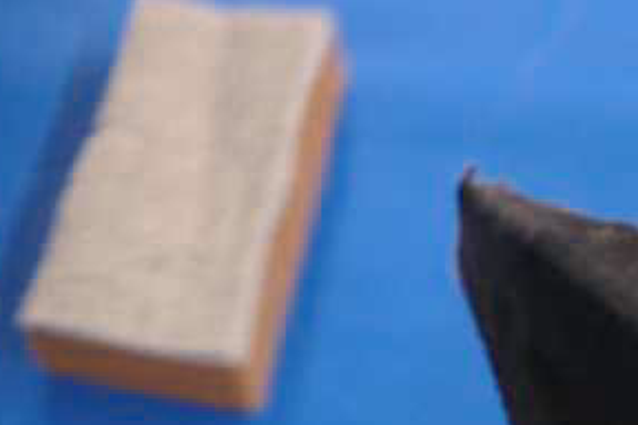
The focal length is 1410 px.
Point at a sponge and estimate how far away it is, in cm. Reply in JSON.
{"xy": [182, 195], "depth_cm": 35.5}
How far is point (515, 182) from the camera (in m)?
0.381
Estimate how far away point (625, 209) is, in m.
0.368
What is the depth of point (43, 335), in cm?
34.5
